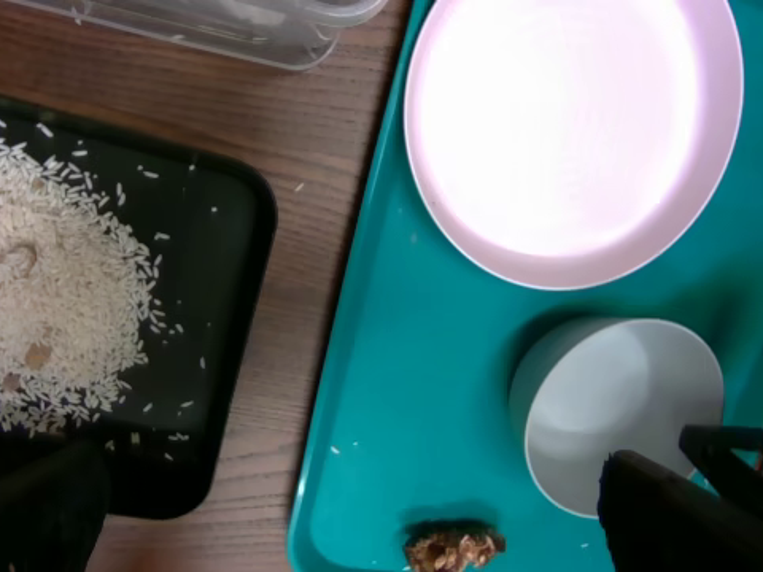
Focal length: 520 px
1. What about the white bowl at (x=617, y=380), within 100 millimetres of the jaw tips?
No
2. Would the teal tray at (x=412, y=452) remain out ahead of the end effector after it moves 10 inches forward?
No
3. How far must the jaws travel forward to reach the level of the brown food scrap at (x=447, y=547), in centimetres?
Approx. 14.6 centimetres
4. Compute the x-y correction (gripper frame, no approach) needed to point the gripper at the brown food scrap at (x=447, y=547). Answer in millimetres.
57 millimetres to the right, 215 millimetres down
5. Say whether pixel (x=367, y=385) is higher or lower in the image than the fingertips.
Higher
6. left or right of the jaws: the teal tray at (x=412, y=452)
Right
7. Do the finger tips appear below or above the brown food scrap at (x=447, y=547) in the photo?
Above
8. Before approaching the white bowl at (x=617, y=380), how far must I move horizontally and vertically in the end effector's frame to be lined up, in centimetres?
16.6 centimetres to the right, 12.4 centimetres down
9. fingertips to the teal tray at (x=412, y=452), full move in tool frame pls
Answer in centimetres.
3.5 centimetres to the right, 16.1 centimetres down, 17.3 centimetres forward
